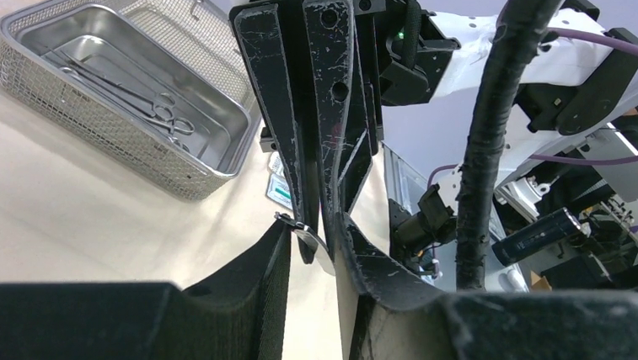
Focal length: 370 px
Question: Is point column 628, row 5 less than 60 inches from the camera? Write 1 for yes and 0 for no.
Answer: 1

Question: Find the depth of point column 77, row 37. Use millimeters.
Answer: Its depth is about 434 millimeters.

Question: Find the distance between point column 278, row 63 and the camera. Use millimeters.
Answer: Estimated at 173 millimeters.

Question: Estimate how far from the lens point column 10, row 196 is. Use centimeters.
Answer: The depth is 29.5 centimeters.

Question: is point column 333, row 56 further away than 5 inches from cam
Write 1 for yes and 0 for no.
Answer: 1

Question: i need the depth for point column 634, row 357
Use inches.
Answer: 1.2 inches from the camera.

